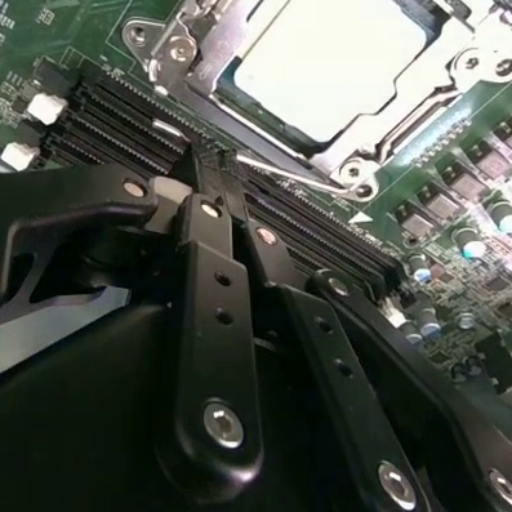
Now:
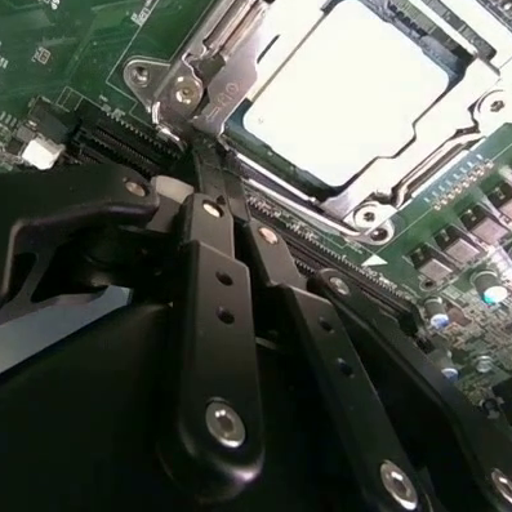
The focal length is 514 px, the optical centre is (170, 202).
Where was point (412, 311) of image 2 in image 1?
[396, 266]
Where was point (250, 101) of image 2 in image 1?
[241, 58]
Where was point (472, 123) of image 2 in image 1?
[450, 80]
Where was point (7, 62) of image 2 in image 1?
[13, 23]
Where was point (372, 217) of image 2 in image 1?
[356, 173]
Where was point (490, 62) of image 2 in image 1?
[466, 21]
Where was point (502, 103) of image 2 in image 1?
[477, 61]
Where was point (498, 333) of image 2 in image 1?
[479, 290]
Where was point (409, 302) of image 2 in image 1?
[394, 259]
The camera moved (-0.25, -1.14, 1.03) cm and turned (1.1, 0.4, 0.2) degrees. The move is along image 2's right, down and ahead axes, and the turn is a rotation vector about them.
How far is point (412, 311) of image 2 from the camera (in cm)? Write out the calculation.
Same point in image 1: (396, 266)
Lens distortion: small
With the camera's turn undone = (396, 266) rotated by (-1.1, -0.4, -0.2) degrees = (393, 275)
Disparity in y = 275 − 311 = -36 px
Pixels from centre = 275 − 202 = 73 px
Depth = (focal length × move down − pixels from centre × move ahead) / disparity = (514 × (-1.14) − 73 × 1.03) / (-36) = (-585.96 − 75.19) / (-36) = -661.15 / (-36) = 18.4 cm
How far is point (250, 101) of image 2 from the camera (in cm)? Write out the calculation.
Same point in image 1: (241, 58)
Lens distortion: small
With the camera's turn undone = (241, 58) rotated by (-1.1, -0.4, -0.2) degrees = (237, 68)
Disparity in y = 68 − 101 = -33 px
Pixels from centre = 68 − 202 = -134 px
Depth = (focal length × move down − pixels from centre × move ahead) / disparity = (514 × (-1.14) − (-134) × 1.03) / (-33) = (-585.96 − (-138.02)) / (-33) = -447.94 / (-33) = 13.6 cm
